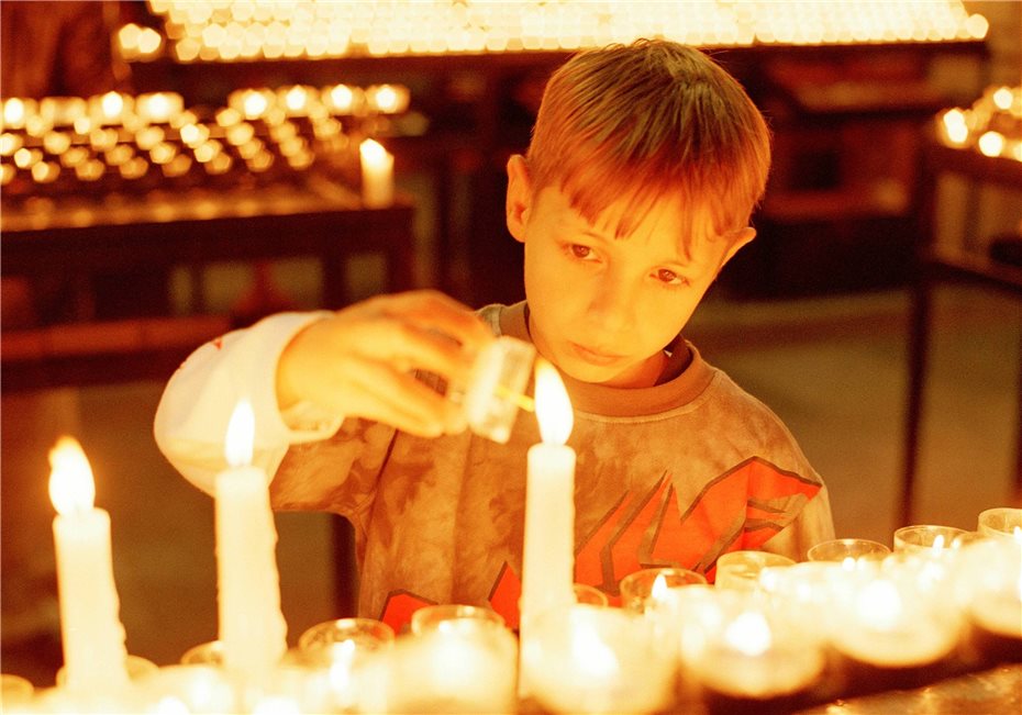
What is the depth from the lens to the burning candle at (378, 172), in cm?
228.7
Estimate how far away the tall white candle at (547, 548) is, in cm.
117.5
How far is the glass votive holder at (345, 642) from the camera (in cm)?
118.6
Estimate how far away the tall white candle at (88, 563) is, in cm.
112.7
